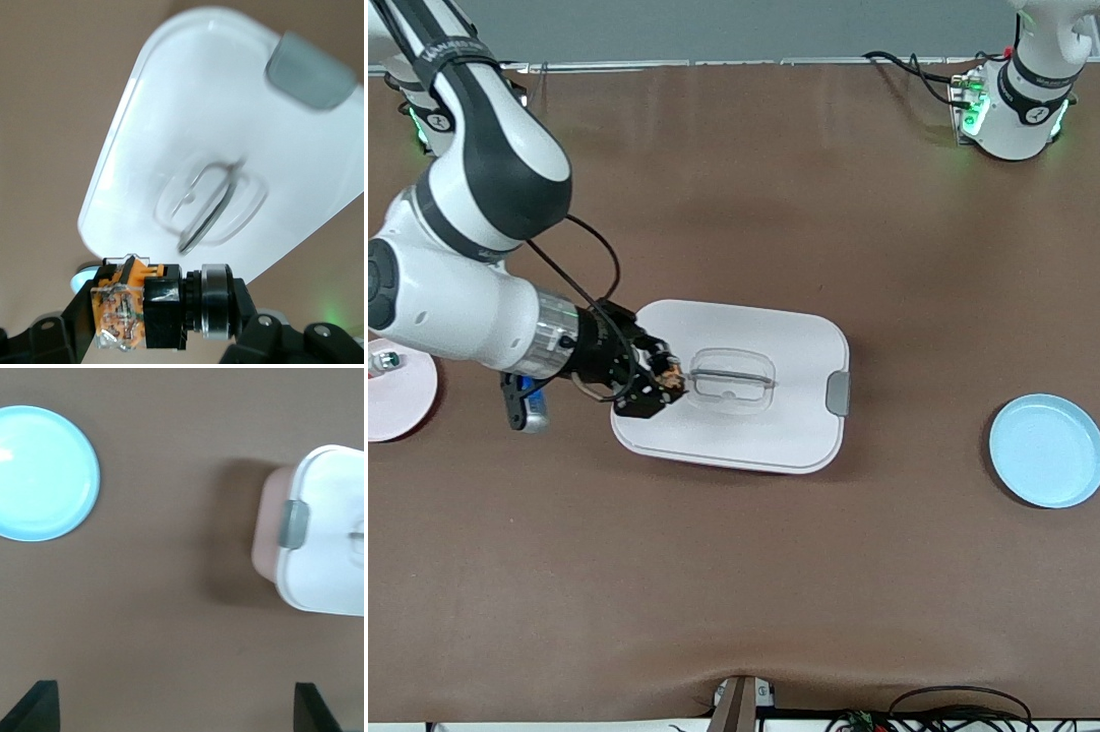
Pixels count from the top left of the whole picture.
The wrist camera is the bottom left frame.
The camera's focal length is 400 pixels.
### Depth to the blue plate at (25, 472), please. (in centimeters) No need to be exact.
58 cm.

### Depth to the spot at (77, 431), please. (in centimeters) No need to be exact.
58 cm.

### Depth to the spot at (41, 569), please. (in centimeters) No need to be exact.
60 cm.

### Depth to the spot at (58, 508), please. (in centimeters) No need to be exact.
59 cm.

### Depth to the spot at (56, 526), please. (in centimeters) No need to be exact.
59 cm.

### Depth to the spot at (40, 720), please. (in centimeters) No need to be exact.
14 cm.

